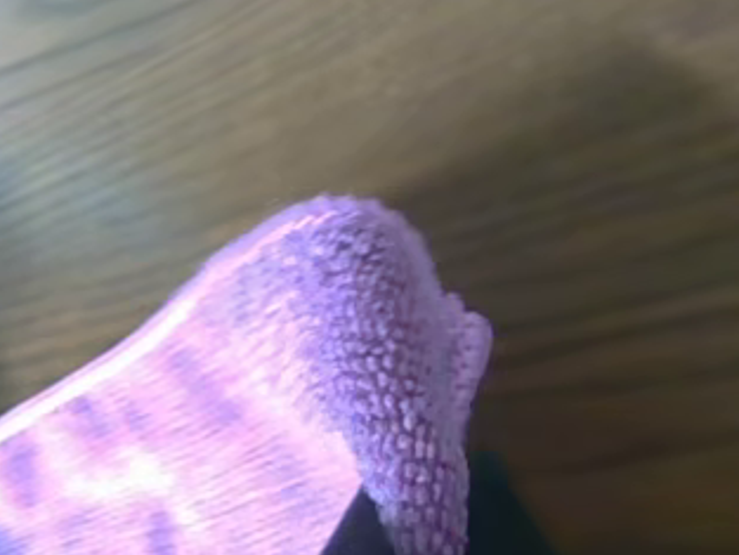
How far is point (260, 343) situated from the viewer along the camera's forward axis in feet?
0.50

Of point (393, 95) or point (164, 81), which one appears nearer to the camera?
point (393, 95)

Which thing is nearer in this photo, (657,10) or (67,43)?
(657,10)

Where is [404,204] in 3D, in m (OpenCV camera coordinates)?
(0.008, -0.015, 0.159)

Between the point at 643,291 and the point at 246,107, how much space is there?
0.11 metres

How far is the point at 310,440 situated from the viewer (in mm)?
148

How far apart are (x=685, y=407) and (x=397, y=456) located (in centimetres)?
6.0

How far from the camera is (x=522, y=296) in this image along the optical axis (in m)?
0.14

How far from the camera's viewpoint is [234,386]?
0.522 feet

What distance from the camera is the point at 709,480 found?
114mm

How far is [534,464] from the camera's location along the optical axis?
0.13m

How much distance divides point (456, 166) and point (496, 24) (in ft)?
0.10

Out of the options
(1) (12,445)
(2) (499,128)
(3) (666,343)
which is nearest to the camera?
(3) (666,343)

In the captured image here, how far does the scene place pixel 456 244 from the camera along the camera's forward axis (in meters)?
0.15

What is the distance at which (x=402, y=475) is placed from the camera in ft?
0.26

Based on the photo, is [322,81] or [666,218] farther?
[322,81]

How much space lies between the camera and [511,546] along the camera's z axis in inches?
2.71

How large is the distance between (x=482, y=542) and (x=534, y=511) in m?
0.06

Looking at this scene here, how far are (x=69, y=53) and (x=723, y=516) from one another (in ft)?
0.77

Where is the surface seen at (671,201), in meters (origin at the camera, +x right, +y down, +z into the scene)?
(0.051, -0.013, 0.125)

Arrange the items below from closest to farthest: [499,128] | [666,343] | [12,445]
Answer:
[666,343] < [499,128] < [12,445]

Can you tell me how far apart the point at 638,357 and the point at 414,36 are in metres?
0.09

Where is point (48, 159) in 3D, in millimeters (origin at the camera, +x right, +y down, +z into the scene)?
(-101, -38, 249)
